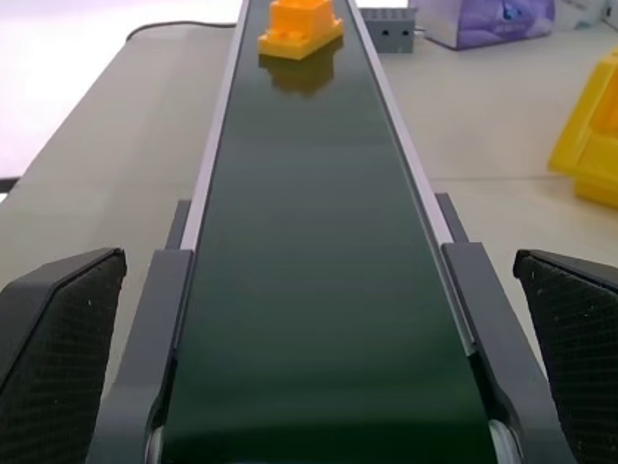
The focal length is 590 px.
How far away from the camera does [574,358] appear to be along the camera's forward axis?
9.0 centimetres

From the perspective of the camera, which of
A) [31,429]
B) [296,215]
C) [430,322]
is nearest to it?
[31,429]

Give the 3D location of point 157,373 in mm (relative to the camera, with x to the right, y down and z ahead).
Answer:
(-38, 35, 145)

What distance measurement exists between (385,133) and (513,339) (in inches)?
5.36

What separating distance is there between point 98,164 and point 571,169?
0.303 meters

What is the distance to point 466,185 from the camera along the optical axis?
368 millimetres

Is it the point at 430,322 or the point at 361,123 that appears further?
the point at 361,123

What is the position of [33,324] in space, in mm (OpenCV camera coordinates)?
(-33, 11, 67)

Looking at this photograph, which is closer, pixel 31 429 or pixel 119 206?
pixel 31 429

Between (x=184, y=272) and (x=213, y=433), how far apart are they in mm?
59

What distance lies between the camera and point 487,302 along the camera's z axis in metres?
0.170

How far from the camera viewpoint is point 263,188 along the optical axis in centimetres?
22.8

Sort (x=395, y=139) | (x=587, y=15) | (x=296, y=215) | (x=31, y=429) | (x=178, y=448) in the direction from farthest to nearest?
(x=587, y=15) → (x=395, y=139) → (x=296, y=215) → (x=178, y=448) → (x=31, y=429)

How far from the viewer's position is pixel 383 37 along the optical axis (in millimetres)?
570

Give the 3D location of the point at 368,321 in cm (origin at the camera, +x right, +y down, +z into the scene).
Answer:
(1.6, 2.5, 16.5)

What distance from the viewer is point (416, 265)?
0.186m

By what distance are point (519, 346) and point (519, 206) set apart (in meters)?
0.209

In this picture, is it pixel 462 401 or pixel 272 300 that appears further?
pixel 272 300

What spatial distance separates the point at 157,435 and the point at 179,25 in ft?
2.083

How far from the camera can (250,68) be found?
348 millimetres

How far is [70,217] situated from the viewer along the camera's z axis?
13.72 inches

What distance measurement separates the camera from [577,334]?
8.9cm

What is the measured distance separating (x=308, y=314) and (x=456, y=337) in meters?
0.041
